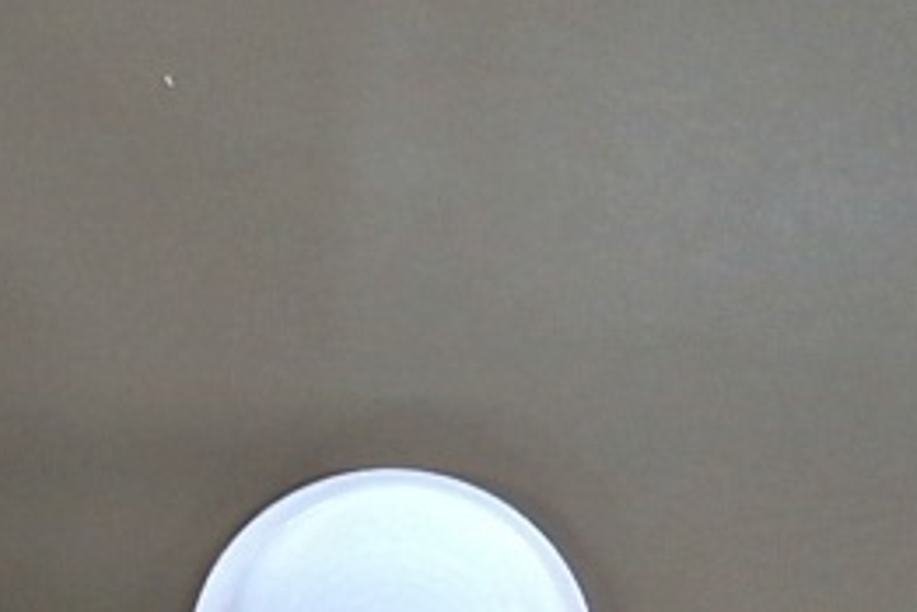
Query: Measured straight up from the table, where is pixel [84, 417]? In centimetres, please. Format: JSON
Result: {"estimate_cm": 0.0}
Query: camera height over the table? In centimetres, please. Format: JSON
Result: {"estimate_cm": 60.9}
